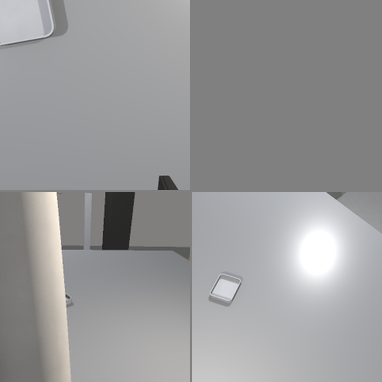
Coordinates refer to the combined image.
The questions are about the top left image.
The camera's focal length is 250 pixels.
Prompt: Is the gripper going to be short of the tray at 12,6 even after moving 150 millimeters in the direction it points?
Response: Yes.

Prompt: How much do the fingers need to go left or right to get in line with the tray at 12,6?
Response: Left: 11.1 centimeters.

